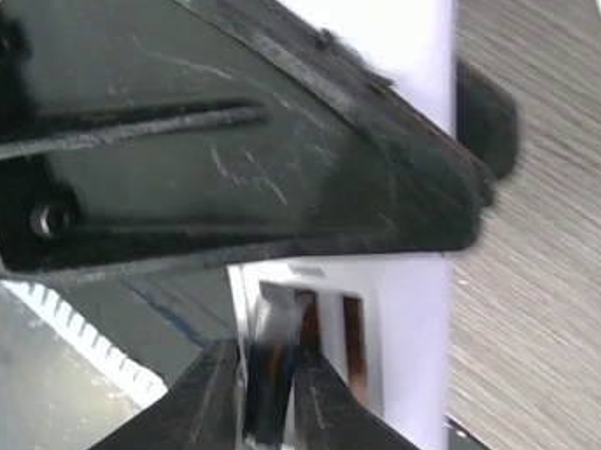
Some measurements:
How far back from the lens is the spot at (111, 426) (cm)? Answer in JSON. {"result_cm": 41.4}
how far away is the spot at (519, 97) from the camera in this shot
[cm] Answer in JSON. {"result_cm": 26.5}
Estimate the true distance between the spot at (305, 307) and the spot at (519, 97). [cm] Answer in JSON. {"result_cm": 16.9}
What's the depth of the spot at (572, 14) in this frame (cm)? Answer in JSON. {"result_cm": 25.0}
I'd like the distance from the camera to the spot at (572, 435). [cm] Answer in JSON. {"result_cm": 28.8}
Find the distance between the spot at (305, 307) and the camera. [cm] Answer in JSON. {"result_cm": 13.0}
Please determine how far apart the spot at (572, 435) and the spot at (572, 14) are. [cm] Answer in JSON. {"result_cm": 16.9}
